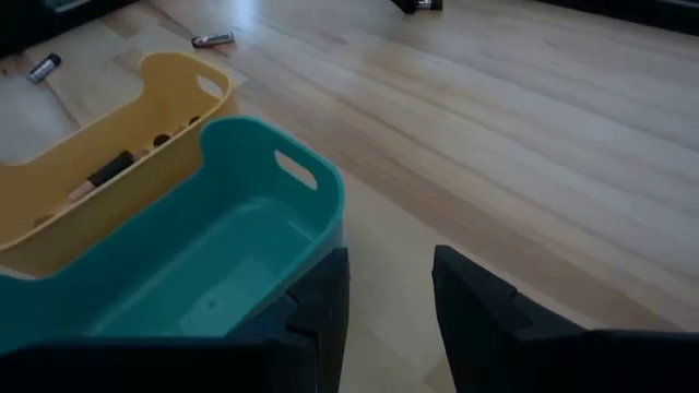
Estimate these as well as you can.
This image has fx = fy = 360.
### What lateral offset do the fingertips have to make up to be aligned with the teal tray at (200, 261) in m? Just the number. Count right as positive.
-0.098

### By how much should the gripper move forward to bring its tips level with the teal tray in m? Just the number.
0.084

